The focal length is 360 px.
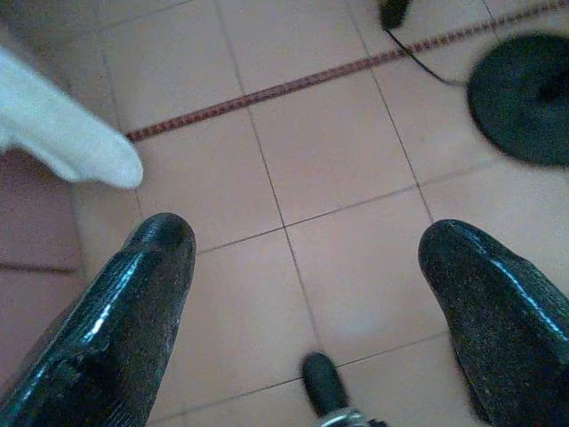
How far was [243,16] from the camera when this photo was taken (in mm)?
895

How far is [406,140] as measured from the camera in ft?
2.614

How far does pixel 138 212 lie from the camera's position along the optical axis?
0.793 m

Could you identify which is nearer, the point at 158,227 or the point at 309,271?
the point at 158,227

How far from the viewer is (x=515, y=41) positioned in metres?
0.836

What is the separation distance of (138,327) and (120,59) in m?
0.991

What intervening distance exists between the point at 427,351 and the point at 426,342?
18mm

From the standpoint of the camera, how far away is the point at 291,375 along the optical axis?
2.290 ft

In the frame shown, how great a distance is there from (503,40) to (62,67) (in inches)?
41.85

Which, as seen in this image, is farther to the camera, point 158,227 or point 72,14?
point 72,14

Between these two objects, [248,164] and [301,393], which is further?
[248,164]

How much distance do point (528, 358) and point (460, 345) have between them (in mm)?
23

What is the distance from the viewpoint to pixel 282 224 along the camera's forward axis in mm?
767

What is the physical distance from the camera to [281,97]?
837mm

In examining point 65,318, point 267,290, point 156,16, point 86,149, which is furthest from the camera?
point 156,16

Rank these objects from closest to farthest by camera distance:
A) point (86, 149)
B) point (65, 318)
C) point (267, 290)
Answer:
1. point (65, 318)
2. point (86, 149)
3. point (267, 290)

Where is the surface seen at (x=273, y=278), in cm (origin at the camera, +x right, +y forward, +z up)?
(-2.9, 74.3, -13.4)

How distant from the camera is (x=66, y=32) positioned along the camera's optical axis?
918mm

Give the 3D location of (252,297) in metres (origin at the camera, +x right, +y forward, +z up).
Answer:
(-0.070, 0.736, -0.171)

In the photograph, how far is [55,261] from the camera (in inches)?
26.67

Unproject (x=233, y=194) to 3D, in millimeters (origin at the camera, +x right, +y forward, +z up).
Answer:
(-117, 787, 40)

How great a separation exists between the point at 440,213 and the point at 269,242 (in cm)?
36.1
